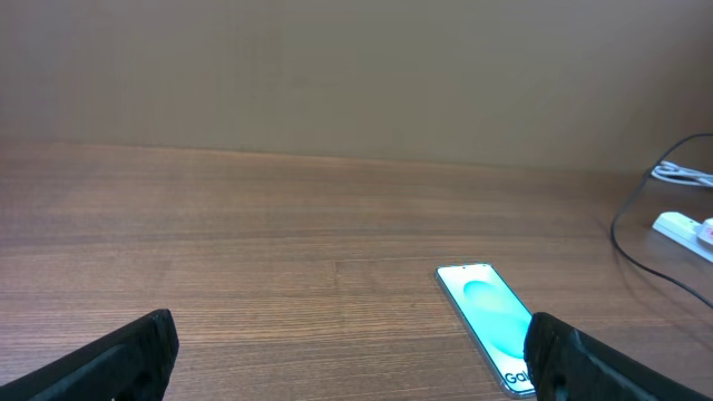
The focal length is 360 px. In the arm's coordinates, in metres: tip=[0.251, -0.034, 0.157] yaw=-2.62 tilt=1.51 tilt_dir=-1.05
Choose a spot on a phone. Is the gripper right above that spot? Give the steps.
Phone: pixel (496, 316)
Spot straight below the gripper: below the image
Offset right in the image: about 0.153 m
Offset up in the image: about 0.175 m
Image right, in the arm's axes = (cos(yaw), sin(yaw)) = (cos(-2.62), sin(-2.62)) = (-0.867, -0.498)
Image up, in the arm's axes = (-sin(yaw), cos(yaw)) = (0.498, -0.867)
Move = offset right * image right + offset up * image up = 0.153 * (-0.867, -0.498) + 0.175 * (0.498, -0.867) = (-0.046, -0.228) m
Target = tip + move = (0.251, -0.034) + (-0.046, -0.228) = (0.205, -0.262) m
Length of the move = sqrt((-0.046)^2 + (-0.228)^2) = 0.233 m
Lined up (within 0.02 m)? 0.233 >= 0.02, so no
